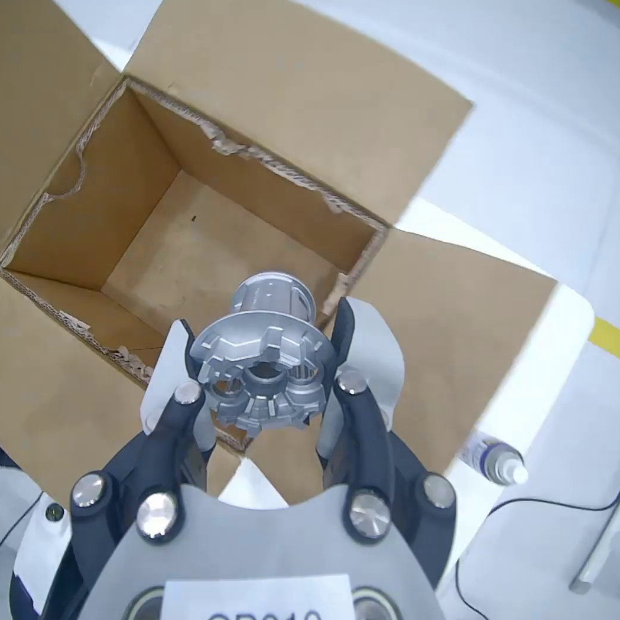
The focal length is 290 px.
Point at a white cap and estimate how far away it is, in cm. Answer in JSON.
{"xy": [513, 472], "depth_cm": 27.5}
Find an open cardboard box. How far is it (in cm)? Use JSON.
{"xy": [83, 190], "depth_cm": 31.4}
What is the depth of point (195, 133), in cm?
27.9
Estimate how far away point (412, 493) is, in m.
0.064
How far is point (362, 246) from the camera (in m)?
0.292
